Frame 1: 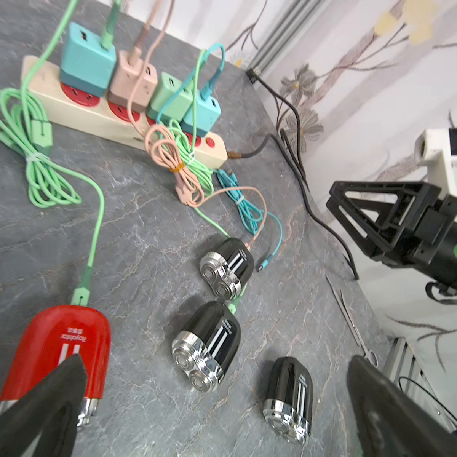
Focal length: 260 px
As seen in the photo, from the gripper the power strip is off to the left.
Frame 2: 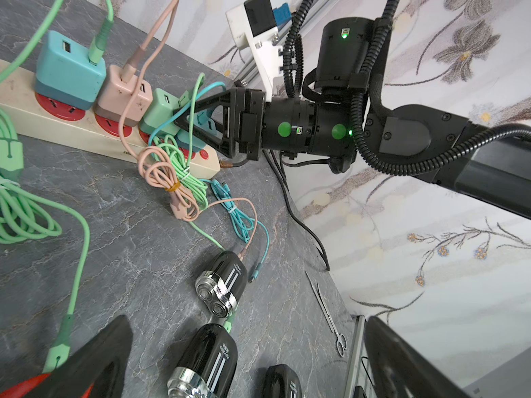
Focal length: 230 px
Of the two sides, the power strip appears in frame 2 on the left.
